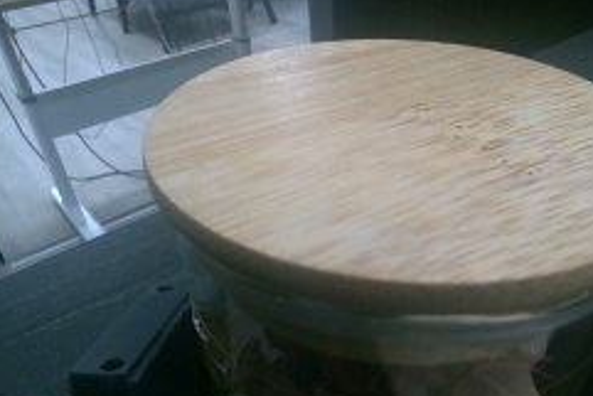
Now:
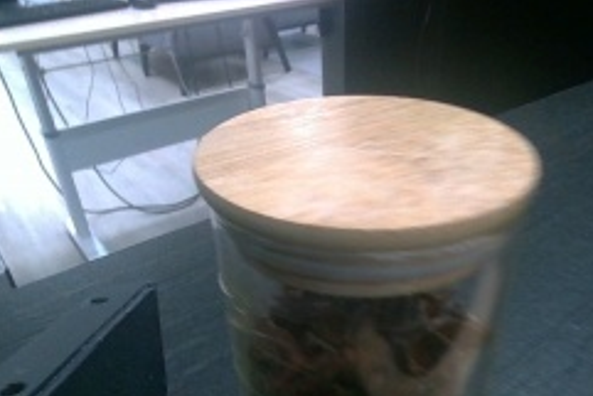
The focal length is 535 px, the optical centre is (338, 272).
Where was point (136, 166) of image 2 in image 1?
[120, 129]
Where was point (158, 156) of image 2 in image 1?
[143, 117]
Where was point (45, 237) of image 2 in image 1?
[31, 207]
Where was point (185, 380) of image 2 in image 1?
out of view
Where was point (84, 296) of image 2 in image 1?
[42, 305]
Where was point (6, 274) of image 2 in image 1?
out of view
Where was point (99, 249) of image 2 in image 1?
[88, 219]
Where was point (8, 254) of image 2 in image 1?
out of view
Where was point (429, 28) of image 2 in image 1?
out of view
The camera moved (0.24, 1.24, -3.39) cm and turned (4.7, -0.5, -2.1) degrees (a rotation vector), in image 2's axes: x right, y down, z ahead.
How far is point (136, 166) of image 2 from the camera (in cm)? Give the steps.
Same point in image 1: (120, 129)
Lens distortion: small
With the camera's turn undone = (120, 129) rotated by (-4.7, 0.5, 2.1) degrees = (134, 168)
Shift in x = 134 - 136 = -2 px, too small to triangulate
Depth ~ 238.7 cm
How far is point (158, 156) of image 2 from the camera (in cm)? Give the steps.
Same point in image 1: (143, 117)
Lens distortion: small
With the camera's turn undone = (143, 117) rotated by (-4.7, 0.5, 2.1) degrees = (157, 157)
Shift in x = 157 - 158 = -1 px, too small to triangulate
Depth ~ 246.3 cm
